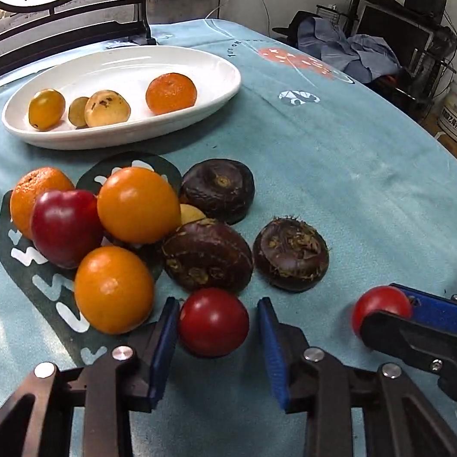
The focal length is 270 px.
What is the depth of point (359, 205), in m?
0.180
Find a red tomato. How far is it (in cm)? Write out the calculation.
Position in the image: (213, 319)
Opposite edges: (179, 317), (248, 329)
Span in the image = sqrt((248 - 179)^2 + (329 - 317)^2) = 70 px
Physical span ≈ 2.9 cm
Distance = focal length * physical span / span in the image = 270 * 2.9 / 70 = 11.2 cm
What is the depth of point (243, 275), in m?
0.116
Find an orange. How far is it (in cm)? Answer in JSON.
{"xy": [112, 285], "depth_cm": 10.0}
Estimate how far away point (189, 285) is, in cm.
11.9
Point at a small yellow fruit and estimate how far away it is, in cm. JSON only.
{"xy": [189, 212], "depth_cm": 14.0}
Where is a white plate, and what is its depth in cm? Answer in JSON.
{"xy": [127, 70], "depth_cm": 29.2}
